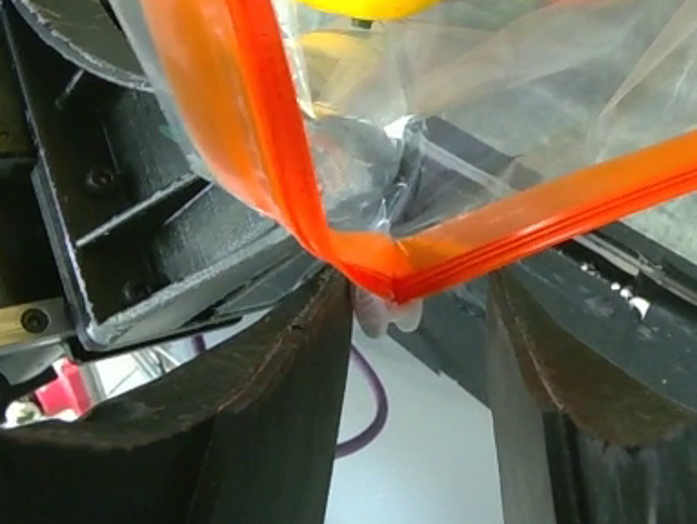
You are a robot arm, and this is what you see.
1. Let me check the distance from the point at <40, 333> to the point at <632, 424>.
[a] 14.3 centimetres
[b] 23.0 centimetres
[a] 14.3 centimetres
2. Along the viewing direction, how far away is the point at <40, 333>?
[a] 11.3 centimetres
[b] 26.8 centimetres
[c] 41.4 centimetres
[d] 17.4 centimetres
[d] 17.4 centimetres
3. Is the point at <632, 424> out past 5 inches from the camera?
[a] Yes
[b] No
[b] No
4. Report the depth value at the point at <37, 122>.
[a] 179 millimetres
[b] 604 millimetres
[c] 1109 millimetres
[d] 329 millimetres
[a] 179 millimetres
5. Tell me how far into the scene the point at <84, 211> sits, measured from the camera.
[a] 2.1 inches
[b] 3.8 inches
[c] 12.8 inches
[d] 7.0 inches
[d] 7.0 inches
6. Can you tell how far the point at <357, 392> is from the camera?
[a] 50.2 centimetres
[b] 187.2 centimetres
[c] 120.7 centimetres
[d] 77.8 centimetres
[a] 50.2 centimetres
